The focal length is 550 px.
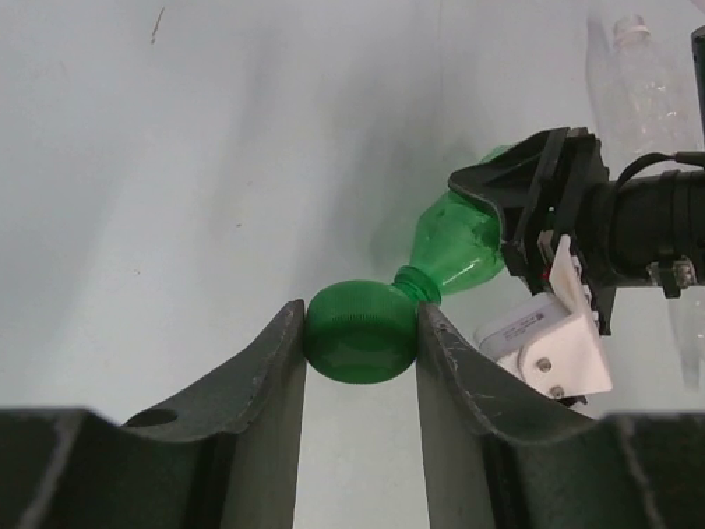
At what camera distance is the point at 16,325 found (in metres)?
0.246

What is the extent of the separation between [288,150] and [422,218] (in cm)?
9.4

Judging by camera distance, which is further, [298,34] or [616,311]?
[616,311]

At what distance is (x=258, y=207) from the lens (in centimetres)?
31.5

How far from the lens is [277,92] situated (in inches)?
13.16

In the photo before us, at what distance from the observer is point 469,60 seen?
1.398 feet

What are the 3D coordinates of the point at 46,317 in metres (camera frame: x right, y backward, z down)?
(-0.140, -0.252, 0.024)

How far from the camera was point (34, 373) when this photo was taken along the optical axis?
0.246m

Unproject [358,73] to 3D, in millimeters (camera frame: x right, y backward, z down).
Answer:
(4, -369, -130)

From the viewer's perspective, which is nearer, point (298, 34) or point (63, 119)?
point (63, 119)

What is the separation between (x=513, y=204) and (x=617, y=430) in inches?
10.65

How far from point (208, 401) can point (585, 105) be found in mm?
499

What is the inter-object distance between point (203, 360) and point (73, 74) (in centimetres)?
16.0

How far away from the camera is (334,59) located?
14.18 inches

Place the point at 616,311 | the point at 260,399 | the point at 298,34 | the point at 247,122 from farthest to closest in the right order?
the point at 616,311
the point at 298,34
the point at 247,122
the point at 260,399

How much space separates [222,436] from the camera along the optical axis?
0.066 metres

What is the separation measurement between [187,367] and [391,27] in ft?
0.901

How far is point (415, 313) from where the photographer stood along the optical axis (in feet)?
0.473

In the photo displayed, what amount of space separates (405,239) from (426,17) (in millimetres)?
180

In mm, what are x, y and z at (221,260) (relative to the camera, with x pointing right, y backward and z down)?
(-71, -298, -2)

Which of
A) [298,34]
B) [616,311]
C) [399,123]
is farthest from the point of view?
[616,311]

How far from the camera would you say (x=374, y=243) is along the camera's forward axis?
349 mm

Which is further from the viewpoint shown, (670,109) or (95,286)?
(670,109)
